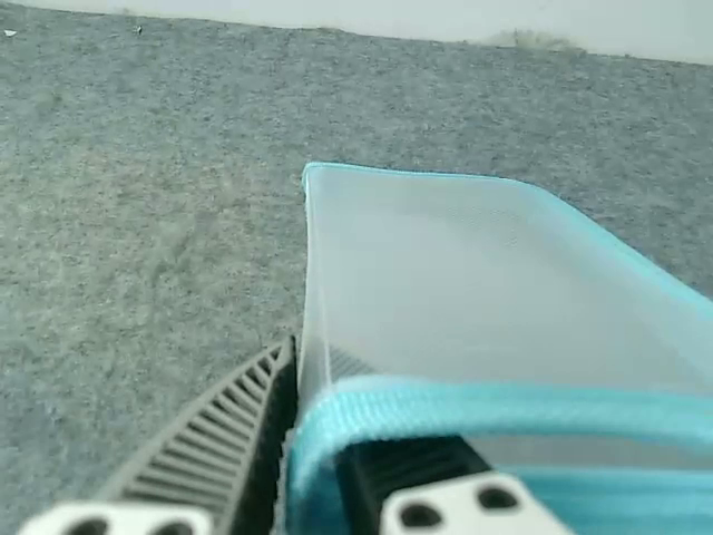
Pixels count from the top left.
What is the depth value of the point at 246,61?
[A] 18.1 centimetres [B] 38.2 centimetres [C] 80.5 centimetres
[B]
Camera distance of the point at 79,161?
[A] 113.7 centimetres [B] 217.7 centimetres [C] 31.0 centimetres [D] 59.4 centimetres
[C]
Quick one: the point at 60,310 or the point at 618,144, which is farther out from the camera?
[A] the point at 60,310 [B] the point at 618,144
[B]
